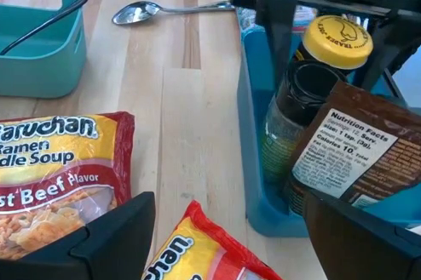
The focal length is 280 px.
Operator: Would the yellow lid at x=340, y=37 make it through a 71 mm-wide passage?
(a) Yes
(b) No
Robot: a
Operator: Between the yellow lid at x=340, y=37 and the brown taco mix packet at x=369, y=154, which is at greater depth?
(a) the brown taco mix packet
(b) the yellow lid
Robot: b
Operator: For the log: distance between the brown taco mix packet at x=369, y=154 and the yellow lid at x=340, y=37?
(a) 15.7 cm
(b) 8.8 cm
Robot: b
